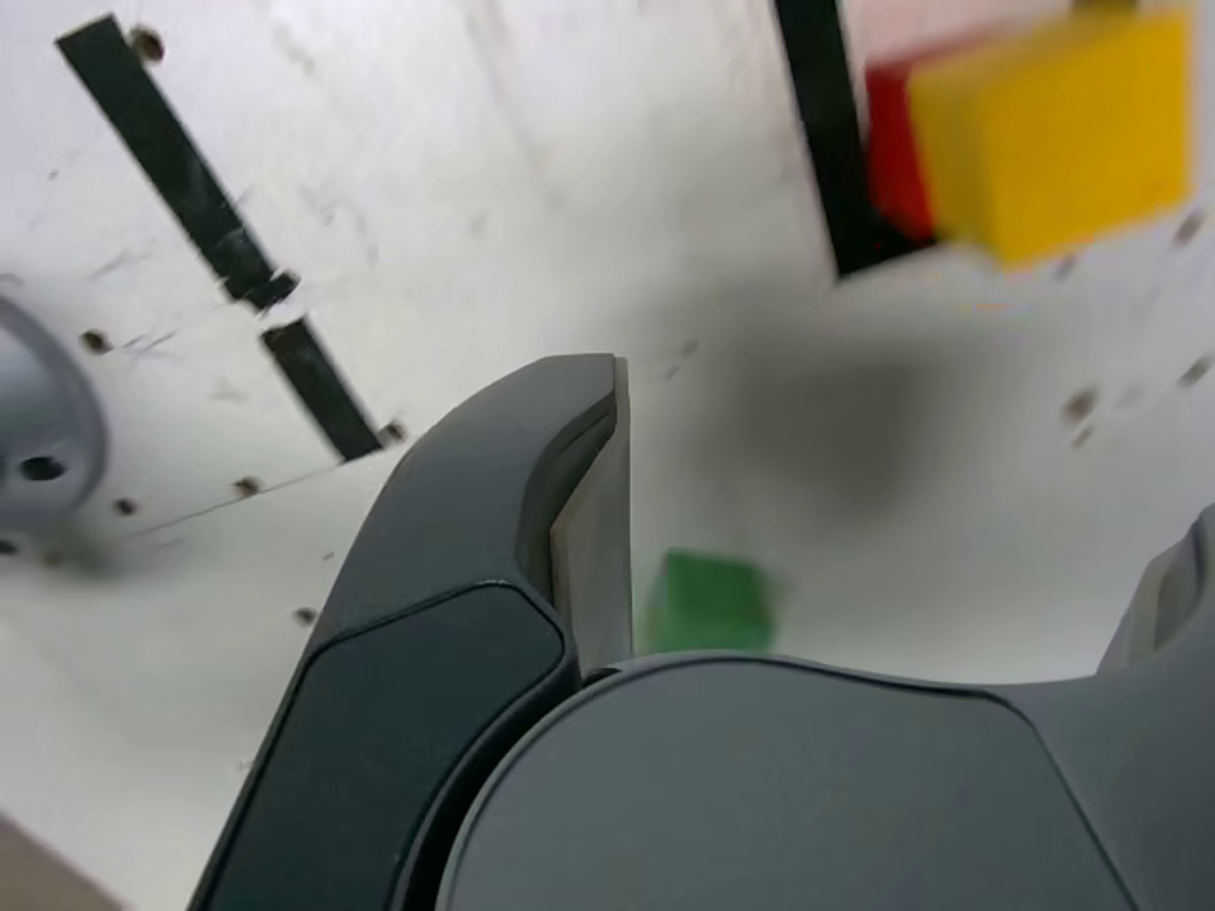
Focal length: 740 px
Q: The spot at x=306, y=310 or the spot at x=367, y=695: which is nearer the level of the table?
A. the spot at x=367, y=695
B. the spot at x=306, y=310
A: B
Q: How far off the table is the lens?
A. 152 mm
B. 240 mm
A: B
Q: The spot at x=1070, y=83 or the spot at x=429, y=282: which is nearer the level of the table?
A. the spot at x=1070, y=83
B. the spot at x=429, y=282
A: B
